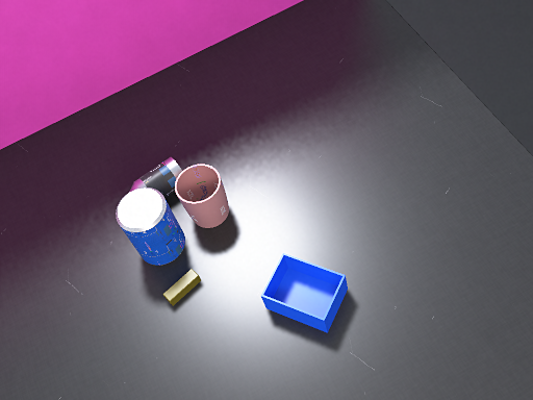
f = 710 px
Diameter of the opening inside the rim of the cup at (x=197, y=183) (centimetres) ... 6.4
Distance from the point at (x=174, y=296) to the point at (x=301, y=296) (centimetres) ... 18.3
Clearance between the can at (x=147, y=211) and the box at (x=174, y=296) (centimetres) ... 3.8
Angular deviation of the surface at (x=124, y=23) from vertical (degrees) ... 0
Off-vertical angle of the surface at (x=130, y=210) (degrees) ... 90
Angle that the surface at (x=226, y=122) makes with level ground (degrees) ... 0
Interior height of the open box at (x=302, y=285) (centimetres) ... 4.1
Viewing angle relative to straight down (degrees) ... 34
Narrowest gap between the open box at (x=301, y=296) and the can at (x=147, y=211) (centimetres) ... 16.0
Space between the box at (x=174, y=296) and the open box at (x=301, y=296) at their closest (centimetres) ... 11.0
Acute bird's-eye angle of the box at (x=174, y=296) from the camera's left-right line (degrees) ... 43
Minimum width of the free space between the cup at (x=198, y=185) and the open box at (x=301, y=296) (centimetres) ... 12.7
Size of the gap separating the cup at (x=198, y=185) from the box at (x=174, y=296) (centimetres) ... 7.6
